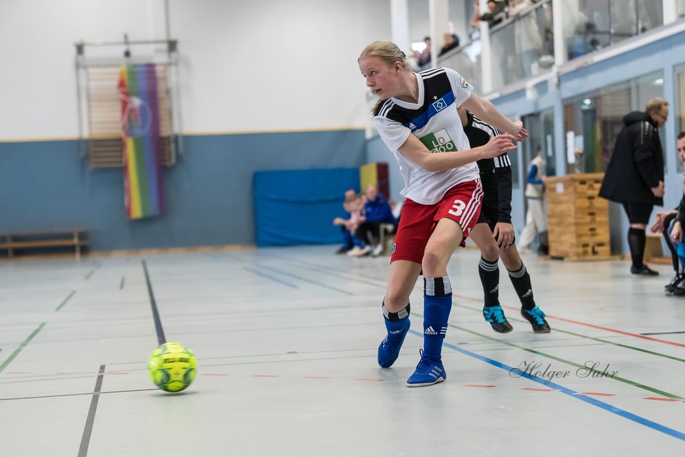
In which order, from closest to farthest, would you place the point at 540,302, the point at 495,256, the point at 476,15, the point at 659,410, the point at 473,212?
the point at 659,410 → the point at 473,212 → the point at 495,256 → the point at 540,302 → the point at 476,15

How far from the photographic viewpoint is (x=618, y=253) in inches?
514

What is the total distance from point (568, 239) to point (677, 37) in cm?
326

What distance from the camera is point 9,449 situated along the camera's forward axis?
307 centimetres

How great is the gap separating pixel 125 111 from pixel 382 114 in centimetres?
2141

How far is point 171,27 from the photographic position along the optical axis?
25024 millimetres

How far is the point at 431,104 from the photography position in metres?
4.19

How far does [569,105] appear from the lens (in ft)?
47.0

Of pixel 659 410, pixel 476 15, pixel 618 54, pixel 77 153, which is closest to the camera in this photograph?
pixel 659 410

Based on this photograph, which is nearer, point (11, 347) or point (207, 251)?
point (11, 347)

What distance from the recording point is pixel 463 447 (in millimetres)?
2828

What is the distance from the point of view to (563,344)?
501 cm

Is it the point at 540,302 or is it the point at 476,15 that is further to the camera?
the point at 476,15

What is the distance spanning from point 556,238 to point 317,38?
1434 cm

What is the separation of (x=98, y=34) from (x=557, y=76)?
14645 mm

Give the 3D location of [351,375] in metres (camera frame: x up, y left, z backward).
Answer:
(-0.71, -0.04, -4.32)

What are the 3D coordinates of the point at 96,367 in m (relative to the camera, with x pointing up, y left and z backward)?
(-0.76, 1.35, -4.94)

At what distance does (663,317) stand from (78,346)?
153 inches

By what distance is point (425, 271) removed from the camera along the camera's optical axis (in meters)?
4.01

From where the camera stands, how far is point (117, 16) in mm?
24800

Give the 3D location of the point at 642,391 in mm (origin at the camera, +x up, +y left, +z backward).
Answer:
(-662, -1218, -3615)

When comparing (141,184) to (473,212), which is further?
(141,184)

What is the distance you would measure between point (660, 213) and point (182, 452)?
243 inches
